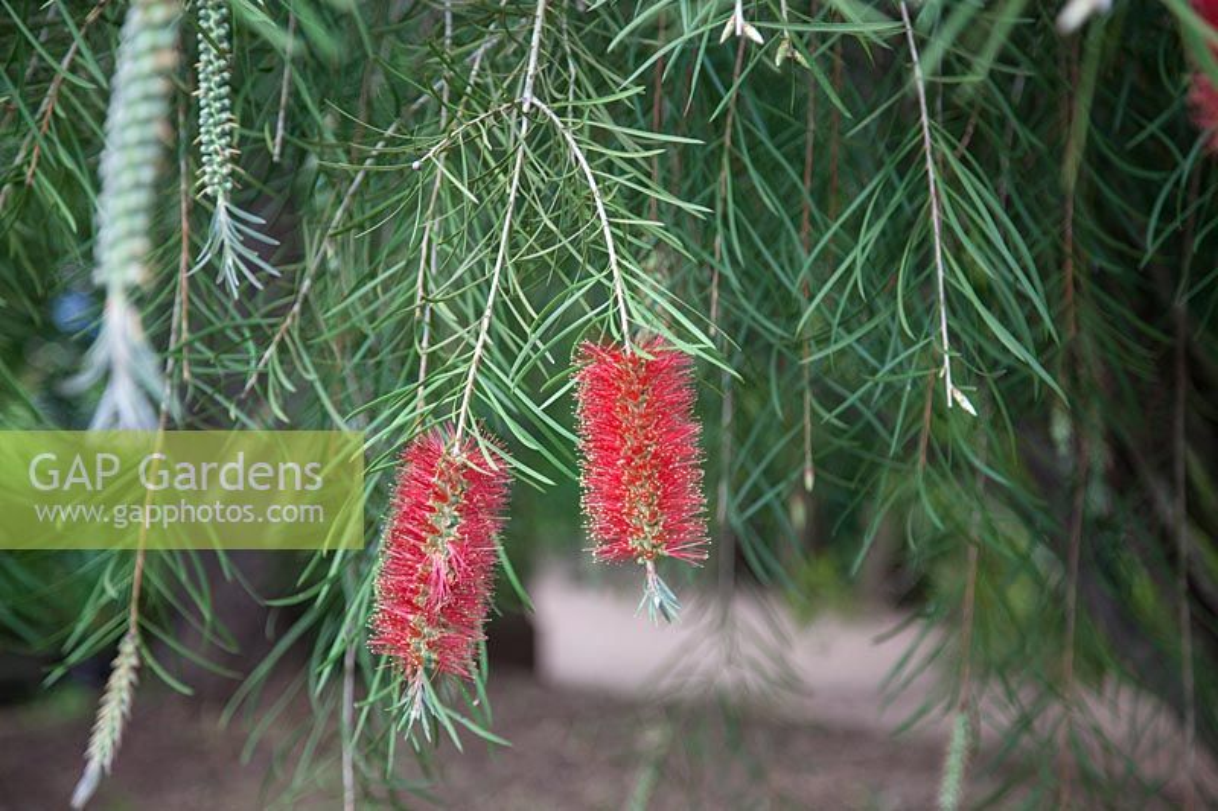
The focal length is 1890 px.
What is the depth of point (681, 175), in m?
0.92
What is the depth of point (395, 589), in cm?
63.9
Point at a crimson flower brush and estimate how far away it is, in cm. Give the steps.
Position in the image: (437, 562)
Edges: (416, 717), (452, 437)
Apparent span = √((452 − 416)² + (717 − 437)²) = 282 px
True span ≈ 9.5 cm
Distance from the camera = focal length × true span ÷ apparent span = 1890 × 9.5 ÷ 282 = 63.7 cm
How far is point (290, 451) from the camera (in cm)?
89.9
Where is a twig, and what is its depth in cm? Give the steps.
Position in the image: (338, 222)
Edges: (241, 393), (494, 37)
Apparent span = √((494 − 241)² + (393 − 37)²) = 437 px
True span ≈ 18.4 cm
Distance from the camera = focal length × true span ÷ apparent span = 1890 × 18.4 ÷ 437 = 79.6 cm
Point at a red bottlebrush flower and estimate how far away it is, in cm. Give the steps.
Position in the image: (640, 458)
Edges: (628, 349), (661, 613)
Apparent span = √((661 − 628)² + (613 − 349)²) = 266 px
True span ≈ 8.8 cm
Distance from the camera = focal length × true span ÷ apparent span = 1890 × 8.8 ÷ 266 = 62.5 cm
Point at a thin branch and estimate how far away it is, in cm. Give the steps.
Position in the image: (184, 245)
Edges: (181, 96), (188, 382)
Apparent span = √((188 − 181)² + (382 − 96)²) = 286 px
True span ≈ 11.8 cm
Distance from the camera = focal length × true span ÷ apparent span = 1890 × 11.8 ÷ 286 = 78.0 cm
